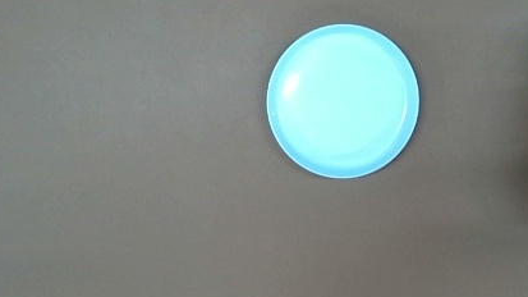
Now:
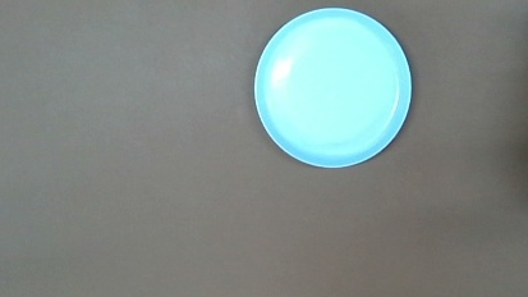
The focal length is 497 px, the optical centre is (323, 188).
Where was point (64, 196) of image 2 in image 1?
[76, 201]
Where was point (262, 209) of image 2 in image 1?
[271, 217]
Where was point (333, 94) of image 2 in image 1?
[342, 106]
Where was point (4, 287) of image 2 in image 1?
[14, 289]
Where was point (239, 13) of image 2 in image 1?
[253, 27]
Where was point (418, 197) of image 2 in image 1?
[423, 209]
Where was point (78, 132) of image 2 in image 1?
[93, 138]
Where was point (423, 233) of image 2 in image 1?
[428, 244]
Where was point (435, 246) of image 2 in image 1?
[439, 257]
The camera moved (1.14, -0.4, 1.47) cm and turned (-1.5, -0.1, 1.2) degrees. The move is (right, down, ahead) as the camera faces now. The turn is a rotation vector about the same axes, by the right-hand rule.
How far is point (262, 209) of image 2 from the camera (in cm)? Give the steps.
Match in image 1: (271, 217)
Lens distortion: small
With the camera's turn undone = (271, 217) rotated by (1.5, 0.1, -1.2) degrees = (272, 205)
Shift in x = 272 - 262 = 10 px
Pixels from centre = 272 - 323 = -51 px
Depth = (focal length * move right - pixels from centre * move ahead) / shift = (497 * 1.14 - (-51) * 1.47) / 10 = (566.58 - (-74.97)) / 10 = 641.55 / 10 = 64.2 cm
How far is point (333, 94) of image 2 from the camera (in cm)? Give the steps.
Match in image 1: (342, 106)
Lens distortion: small
With the camera's turn undone = (342, 106) rotated by (1.5, 0.1, -1.2) degrees = (341, 92)
Shift in x = 341 - 333 = 8 px, too small to triangulate
Estimated depth ~ 59.9 cm
